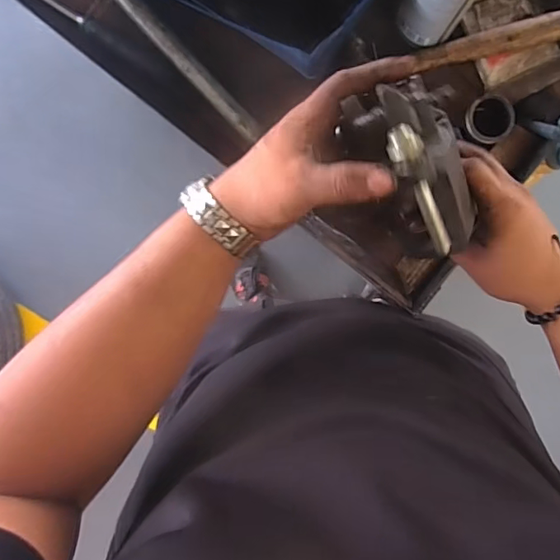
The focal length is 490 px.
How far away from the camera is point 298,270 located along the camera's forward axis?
4.297ft

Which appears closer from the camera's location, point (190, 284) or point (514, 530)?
point (514, 530)

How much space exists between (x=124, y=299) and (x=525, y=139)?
45.9 centimetres

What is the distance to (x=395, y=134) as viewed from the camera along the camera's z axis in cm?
27.7

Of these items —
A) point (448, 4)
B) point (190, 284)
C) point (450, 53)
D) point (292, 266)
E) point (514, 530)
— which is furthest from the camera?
point (292, 266)

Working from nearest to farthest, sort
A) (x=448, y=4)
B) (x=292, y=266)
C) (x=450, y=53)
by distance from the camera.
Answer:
(x=448, y=4), (x=450, y=53), (x=292, y=266)

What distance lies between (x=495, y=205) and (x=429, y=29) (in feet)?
0.820

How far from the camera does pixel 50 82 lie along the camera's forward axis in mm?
1456

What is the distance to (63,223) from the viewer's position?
1.663 metres

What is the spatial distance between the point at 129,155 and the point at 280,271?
67.6 centimetres

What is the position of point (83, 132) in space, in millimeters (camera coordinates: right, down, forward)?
(-582, -452, 1550)

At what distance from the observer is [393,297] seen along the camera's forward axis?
1.753 feet

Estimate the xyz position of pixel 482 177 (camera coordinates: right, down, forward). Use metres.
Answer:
(0.147, -0.074, 0.334)

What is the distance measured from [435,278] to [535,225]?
0.680 feet

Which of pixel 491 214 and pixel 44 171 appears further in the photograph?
pixel 44 171

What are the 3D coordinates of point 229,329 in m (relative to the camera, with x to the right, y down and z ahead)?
(-0.050, 0.051, 0.531)

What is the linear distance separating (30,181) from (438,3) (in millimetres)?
1456

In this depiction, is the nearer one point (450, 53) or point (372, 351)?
point (372, 351)

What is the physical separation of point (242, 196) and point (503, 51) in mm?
384

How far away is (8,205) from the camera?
1580mm

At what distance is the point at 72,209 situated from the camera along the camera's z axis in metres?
1.647

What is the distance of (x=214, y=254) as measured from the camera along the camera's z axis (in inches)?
13.39

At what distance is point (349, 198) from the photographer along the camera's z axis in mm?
285
